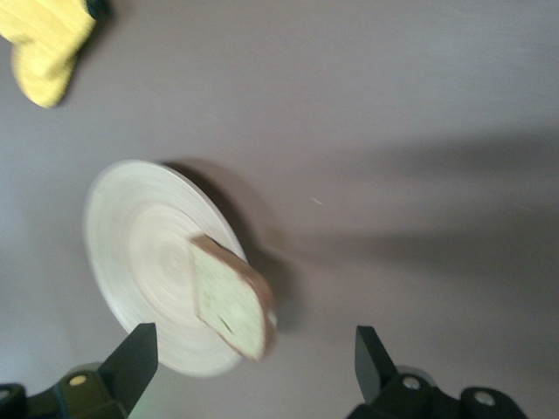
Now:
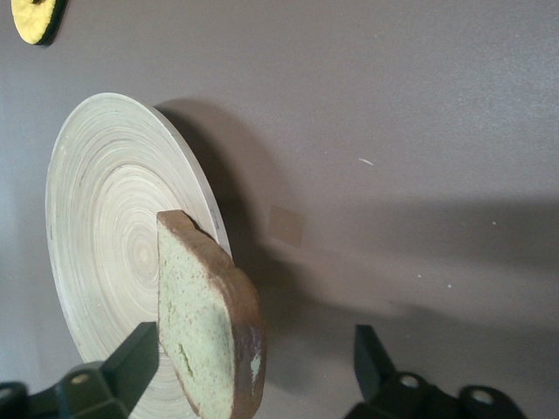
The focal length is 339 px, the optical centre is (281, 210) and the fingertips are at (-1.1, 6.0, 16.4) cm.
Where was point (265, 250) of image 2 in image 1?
[262, 252]
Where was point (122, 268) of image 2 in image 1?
[156, 274]
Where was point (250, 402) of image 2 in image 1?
[274, 341]
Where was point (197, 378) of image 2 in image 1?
[239, 335]
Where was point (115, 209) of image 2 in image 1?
[147, 234]
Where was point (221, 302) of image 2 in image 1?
[251, 291]
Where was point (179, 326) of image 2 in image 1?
[218, 307]
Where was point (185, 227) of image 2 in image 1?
[214, 248]
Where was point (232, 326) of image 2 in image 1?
[259, 303]
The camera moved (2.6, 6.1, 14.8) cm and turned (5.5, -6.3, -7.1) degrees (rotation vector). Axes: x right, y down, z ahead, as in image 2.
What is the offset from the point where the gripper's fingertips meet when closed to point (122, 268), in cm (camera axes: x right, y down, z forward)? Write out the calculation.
Same point in image 1: (156, 274)
Lens distortion: small
Without the rotation = (156, 274) rotated by (-5.5, 6.3, 7.1) degrees = (186, 292)
Shift in x = 186 - 122 = 64 px
Pixels from centre = 186 - 281 = -95 px
Depth = (focal length * move right - pixels from centre * move ahead) / shift = (339 * 2.6 - (-95) * 14.8) / 64 = (881.4 - (-1406)) / 64 = 2287.4 / 64 = 35.7 cm
Right of the camera = (x - centre x) * depth / focal length = (122 - 281) * 35.7 / 339 = -16.7 cm
Down from the camera = (y - centre y) * depth / focal length = (268 - 210) * 35.7 / 339 = 6.1 cm
From the fingertips = (right, down, depth) - fingertips = (-16.7, 6.1, 35.7) - (-1.1, 6.0, 16.4) = (-15.6, 0.1, 19.3) cm
Is that point where the fingertips would close? no
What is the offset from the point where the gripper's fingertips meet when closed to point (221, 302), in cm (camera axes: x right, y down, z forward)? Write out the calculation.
Same point in image 1: (251, 291)
Lens distortion: small
Without the rotation = (251, 291) rotated by (-5.5, 6.3, 7.1) degrees = (276, 324)
Shift in x = 276 - 221 = 55 px
Pixels from centre = 276 - 281 = -5 px
Depth = (focal length * move right - pixels from centre * move ahead) / shift = (339 * 2.6 - (-5) * 14.8) / 55 = (881.4 - (-74)) / 55 = 955.4 / 55 = 17.4 cm
Right of the camera = (x - centre x) * depth / focal length = (221 - 281) * 17.4 / 339 = -3.1 cm
Down from the camera = (y - centre y) * depth / focal length = (302 - 210) * 17.4 / 339 = 4.7 cm
From the fingertips = (right, down, depth) - fingertips = (-3.1, 4.7, 17.4) - (-1.1, 6.0, 16.4) = (-2.0, -1.3, 1.0) cm
Is that point where the fingertips would close? maybe
